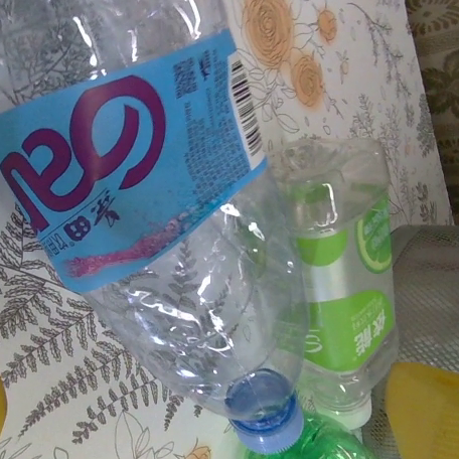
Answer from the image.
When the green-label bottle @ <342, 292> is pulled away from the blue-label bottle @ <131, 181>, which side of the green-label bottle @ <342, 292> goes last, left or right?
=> left
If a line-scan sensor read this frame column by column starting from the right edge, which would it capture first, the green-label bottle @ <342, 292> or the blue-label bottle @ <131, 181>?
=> the green-label bottle
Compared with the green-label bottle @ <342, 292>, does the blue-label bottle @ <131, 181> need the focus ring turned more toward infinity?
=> no
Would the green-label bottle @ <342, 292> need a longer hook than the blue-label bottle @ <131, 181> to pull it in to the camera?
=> yes
